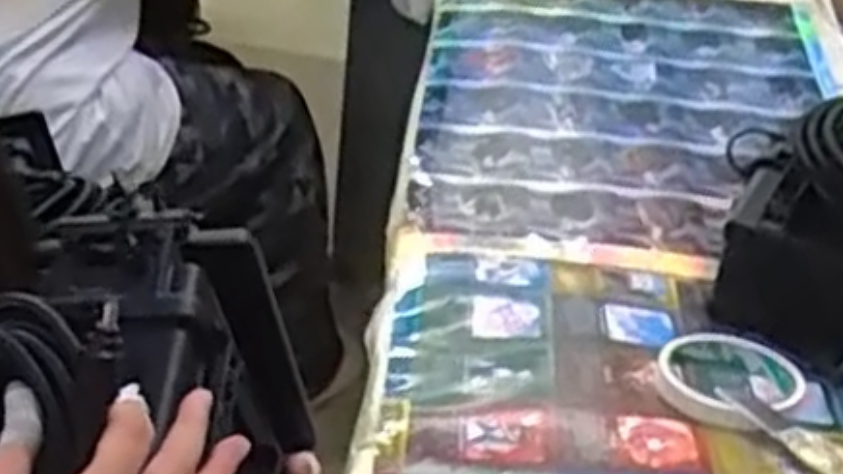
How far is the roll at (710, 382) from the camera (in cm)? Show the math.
Opposite edges: (654, 360), (805, 401)
Physical size ≈ 9.9 cm
Apparent size = √((805 − 654)² + (401 − 360)²) = 156 px
Focal length ≈ 1310 px
Distance from the camera = focal length × physical size / apparent size = 1310 × 9.9 / 156 = 83.1 cm
